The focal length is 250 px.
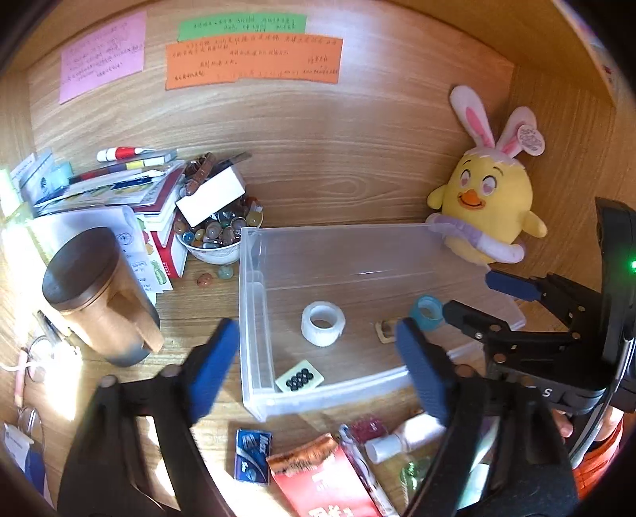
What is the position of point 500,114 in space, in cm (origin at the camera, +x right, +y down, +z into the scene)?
(32.7, -25.7, 28.9)

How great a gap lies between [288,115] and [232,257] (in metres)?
0.185

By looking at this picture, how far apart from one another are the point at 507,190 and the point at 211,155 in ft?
1.229

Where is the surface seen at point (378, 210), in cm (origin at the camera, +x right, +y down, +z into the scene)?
(10.0, -7.8, 39.3)

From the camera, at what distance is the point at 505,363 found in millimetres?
89

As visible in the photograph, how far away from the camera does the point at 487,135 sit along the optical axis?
0.275 meters

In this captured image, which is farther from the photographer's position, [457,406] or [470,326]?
[470,326]

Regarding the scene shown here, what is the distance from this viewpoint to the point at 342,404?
185 mm

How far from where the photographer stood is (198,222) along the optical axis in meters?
0.243

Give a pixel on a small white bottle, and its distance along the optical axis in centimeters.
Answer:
(402, 435), 14.9 centimeters

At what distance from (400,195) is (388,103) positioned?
0.157 metres

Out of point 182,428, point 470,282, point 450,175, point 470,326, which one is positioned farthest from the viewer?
point 450,175

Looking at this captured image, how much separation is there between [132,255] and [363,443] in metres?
0.271

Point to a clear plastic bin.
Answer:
(254, 302)

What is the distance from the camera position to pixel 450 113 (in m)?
0.291

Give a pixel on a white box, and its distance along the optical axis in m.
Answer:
(210, 198), 0.235 m

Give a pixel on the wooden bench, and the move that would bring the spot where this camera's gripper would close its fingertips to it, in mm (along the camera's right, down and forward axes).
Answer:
(190, 313), offset (-139, 27, 107)

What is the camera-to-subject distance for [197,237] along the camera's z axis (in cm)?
24.6

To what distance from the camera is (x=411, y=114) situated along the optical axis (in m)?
0.288

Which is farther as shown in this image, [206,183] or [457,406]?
[206,183]

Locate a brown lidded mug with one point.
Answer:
(95,302)

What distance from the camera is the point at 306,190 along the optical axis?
339 mm
